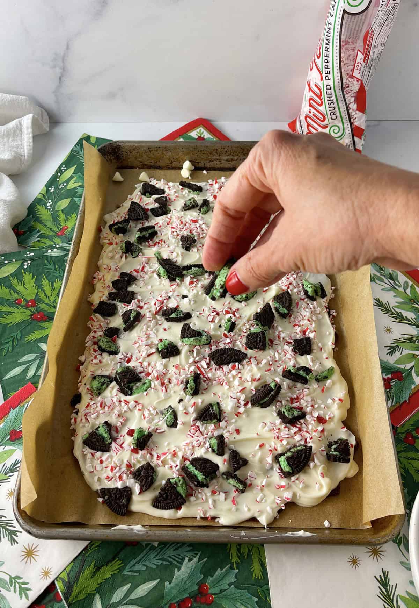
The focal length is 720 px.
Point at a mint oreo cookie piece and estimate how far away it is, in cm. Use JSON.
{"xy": [227, 356], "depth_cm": 54.9}
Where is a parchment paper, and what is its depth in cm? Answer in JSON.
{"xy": [66, 343], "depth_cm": 56.4}
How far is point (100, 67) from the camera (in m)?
0.68
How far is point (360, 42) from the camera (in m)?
0.58
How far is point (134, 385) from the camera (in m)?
0.55
